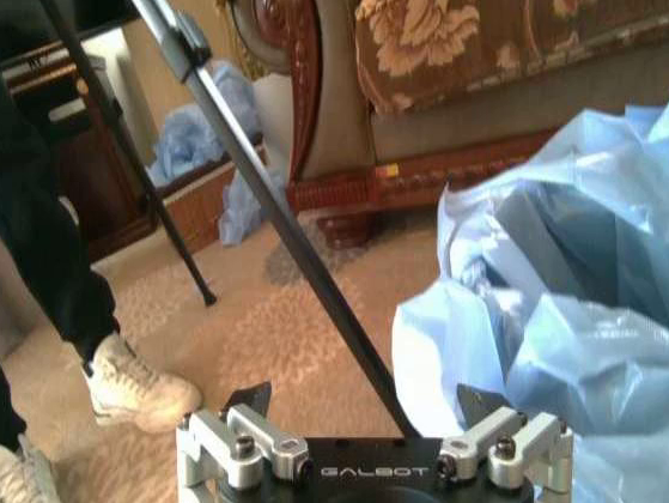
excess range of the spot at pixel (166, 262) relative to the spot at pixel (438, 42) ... 772 millimetres
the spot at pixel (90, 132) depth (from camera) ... 1842 millimetres
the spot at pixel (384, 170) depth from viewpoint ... 891 millimetres
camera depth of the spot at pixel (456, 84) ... 688 millimetres
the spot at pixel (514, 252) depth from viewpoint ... 292 millimetres
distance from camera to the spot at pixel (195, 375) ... 820 millimetres
